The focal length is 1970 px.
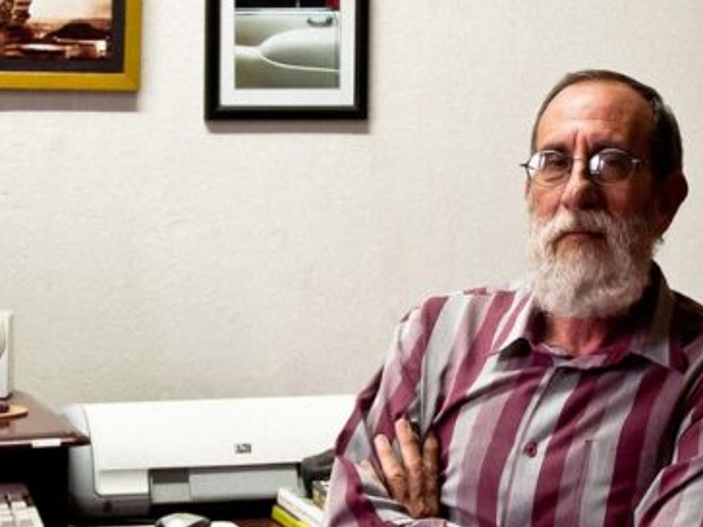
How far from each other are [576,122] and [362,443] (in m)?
0.48

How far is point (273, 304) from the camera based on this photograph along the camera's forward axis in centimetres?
334

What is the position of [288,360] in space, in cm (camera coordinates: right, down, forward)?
(-11, 16, 336)

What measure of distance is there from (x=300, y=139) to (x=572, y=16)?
1.76 ft

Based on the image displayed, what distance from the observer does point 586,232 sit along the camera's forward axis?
7.83ft

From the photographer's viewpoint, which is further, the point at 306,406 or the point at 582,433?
the point at 306,406

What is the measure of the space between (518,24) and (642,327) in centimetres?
116

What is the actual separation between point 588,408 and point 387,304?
1063 mm

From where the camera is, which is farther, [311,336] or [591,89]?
[311,336]

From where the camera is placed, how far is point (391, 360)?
252cm

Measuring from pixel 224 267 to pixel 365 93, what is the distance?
38 centimetres

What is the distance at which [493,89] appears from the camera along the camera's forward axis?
11.2 ft

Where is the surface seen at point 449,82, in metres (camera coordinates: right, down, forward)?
(0.17, -0.31, 3.40)

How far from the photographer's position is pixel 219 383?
131 inches

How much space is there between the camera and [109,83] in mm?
3197

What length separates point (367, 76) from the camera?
3.35 metres

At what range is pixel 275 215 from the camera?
333 centimetres

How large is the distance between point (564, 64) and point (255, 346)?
73cm

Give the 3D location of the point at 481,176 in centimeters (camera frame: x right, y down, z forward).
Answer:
(23, -15, 344)

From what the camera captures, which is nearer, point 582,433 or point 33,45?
point 582,433

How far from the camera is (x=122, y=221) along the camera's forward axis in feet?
10.6
